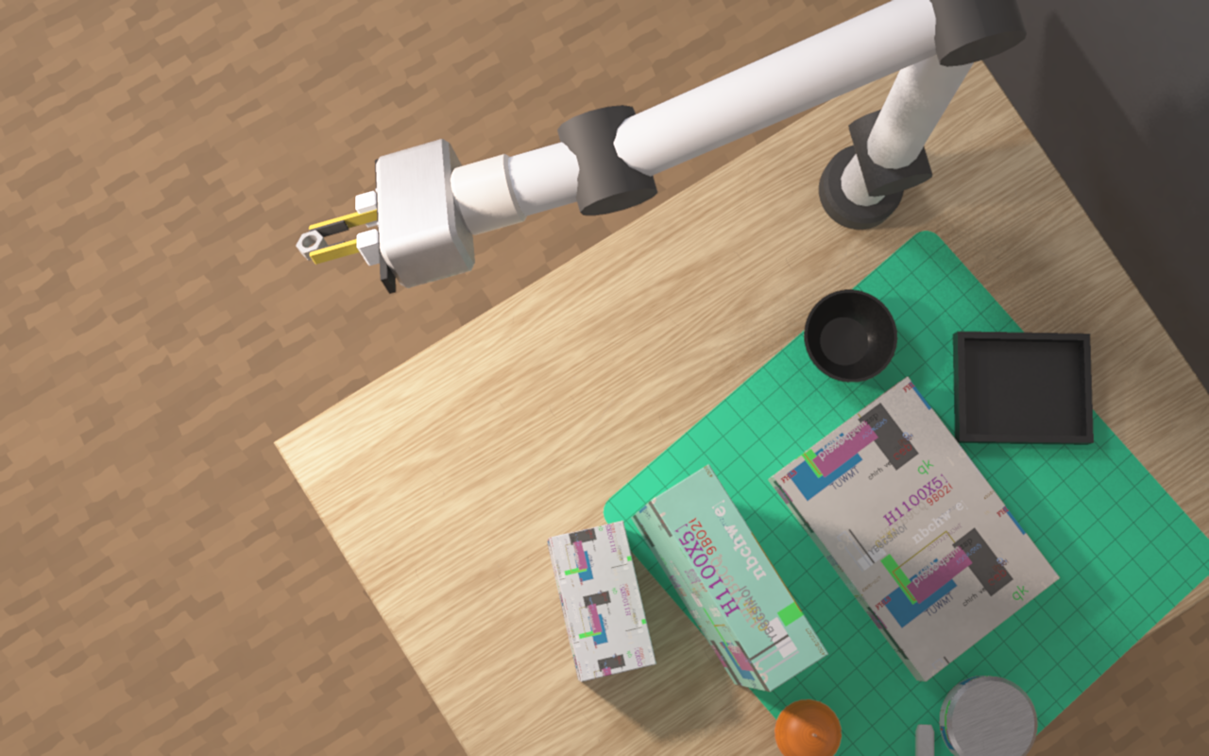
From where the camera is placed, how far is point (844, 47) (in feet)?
3.936

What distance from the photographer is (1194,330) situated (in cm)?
196.9

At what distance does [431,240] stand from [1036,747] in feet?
4.758

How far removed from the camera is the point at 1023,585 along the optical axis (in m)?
1.642

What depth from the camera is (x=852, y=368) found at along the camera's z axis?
1690mm

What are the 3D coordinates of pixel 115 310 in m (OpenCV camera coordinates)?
(-0.666, -0.092, 2.405)

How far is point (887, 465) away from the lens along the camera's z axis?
64.98 inches

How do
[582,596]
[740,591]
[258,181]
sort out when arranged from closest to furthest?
[740,591], [582,596], [258,181]

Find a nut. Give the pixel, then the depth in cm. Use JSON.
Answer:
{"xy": [308, 241], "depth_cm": 135.0}

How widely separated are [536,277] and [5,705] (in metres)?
0.907

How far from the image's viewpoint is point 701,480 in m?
1.452

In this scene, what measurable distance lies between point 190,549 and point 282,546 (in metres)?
0.123

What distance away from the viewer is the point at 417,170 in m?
1.321

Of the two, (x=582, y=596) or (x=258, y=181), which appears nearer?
(x=582, y=596)

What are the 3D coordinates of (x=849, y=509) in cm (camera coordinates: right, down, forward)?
(22.8, 12.3, 164.2)

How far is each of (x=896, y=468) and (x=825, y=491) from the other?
71 millimetres

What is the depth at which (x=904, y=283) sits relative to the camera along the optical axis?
1713 millimetres

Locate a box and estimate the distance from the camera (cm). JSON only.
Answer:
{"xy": [728, 583], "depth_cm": 144.1}

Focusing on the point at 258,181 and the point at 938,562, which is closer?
the point at 938,562
